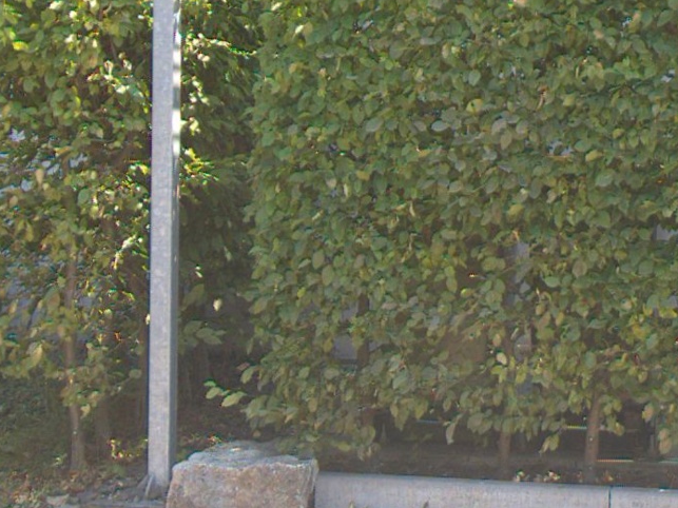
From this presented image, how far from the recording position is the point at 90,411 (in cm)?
621

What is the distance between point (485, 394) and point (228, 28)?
1.80 metres

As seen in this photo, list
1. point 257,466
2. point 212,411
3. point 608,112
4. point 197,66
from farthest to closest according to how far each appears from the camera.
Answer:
point 212,411 > point 197,66 > point 257,466 > point 608,112

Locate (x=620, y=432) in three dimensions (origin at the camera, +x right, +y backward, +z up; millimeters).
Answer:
(914, -5536, -553)

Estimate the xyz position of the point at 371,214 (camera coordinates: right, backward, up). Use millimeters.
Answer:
(110, -5688, 124)

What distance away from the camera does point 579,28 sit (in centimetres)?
541

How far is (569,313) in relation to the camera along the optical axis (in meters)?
5.58

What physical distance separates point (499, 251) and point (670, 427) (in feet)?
2.60

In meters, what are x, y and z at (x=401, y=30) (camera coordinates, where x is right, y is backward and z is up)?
(0.20, -5.56, 0.70)

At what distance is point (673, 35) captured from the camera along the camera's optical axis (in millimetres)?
5422

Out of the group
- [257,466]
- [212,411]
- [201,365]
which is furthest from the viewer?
[201,365]

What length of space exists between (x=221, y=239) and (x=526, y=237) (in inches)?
63.9

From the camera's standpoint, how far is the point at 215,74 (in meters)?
6.71

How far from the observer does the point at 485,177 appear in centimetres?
560

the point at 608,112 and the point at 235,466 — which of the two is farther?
the point at 235,466

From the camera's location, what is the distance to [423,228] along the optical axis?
5.73 m

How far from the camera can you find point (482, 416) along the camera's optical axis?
232 inches

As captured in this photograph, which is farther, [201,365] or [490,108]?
[201,365]

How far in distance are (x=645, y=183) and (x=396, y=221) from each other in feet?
2.76

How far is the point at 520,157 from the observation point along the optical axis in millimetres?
5546

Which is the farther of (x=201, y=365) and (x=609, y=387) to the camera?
(x=201, y=365)

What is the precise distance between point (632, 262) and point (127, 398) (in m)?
2.24

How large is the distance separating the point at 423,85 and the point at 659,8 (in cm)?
82
